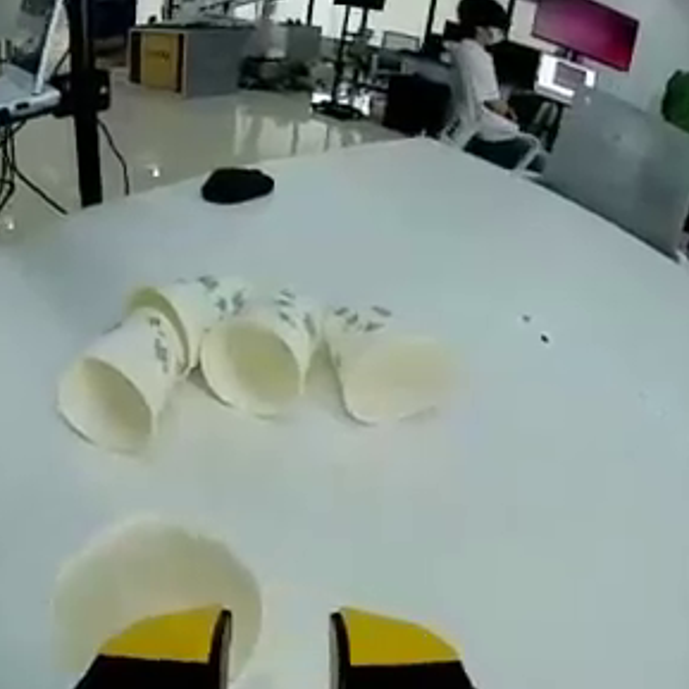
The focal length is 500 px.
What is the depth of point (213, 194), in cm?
61.4
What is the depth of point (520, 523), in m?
0.298
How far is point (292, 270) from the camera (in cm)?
50.7
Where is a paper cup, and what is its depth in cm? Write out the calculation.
Position in the image: (113, 394)
Edge pixels: (92, 345), (158, 411)
Size in the image = √((158 − 92)² + (411 − 345)²) = 93 px
Actual size ≈ 5.5 cm
Depth = focal length × actual size / size in the image = 500 × 5.5 / 93 = 29.6 cm
